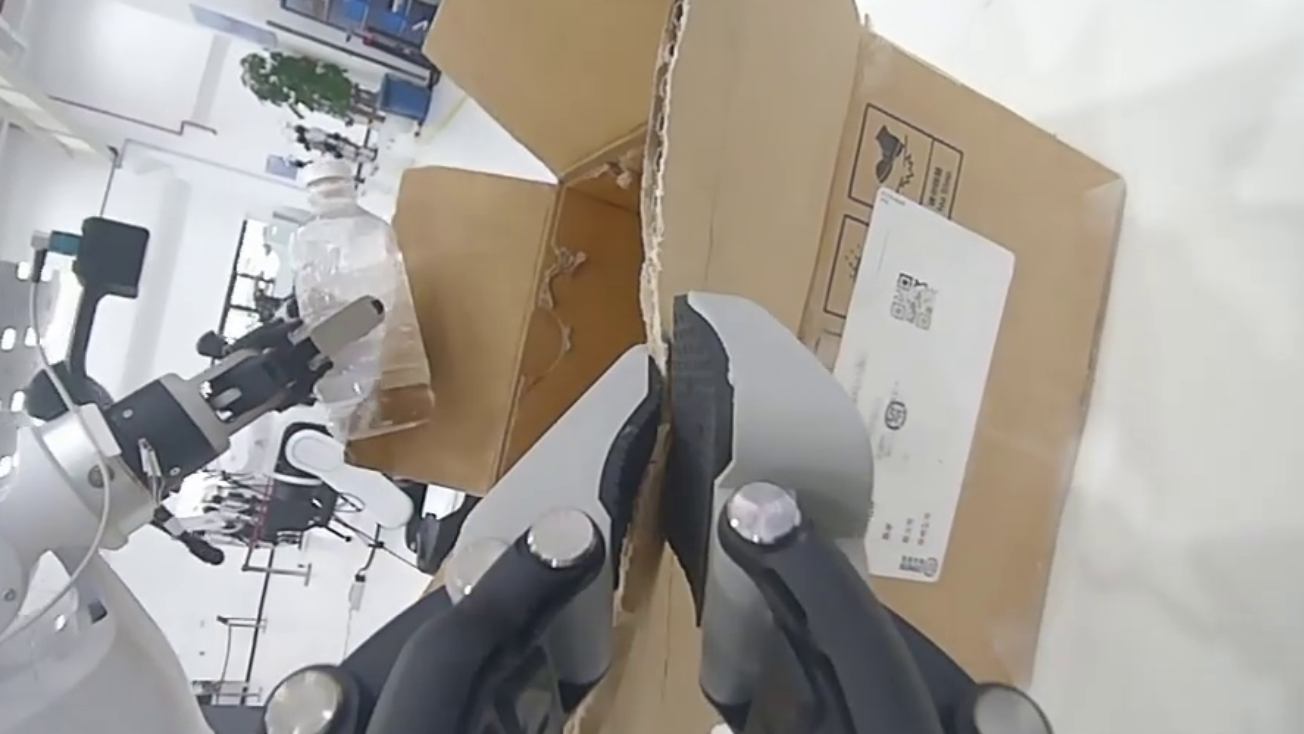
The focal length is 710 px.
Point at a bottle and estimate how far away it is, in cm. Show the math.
Location: (349, 258)
Edges: (324, 162), (384, 431)
Size in pixels = sqrt((384 - 324)^2 + (431 - 162)^2) = 276 px
Real size: about 19.0 cm
Depth = focal length * real size / size in pixels = 710 * 19.0 / 276 = 48.9 cm
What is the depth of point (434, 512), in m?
2.39
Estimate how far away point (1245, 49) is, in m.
0.26
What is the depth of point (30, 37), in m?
6.73
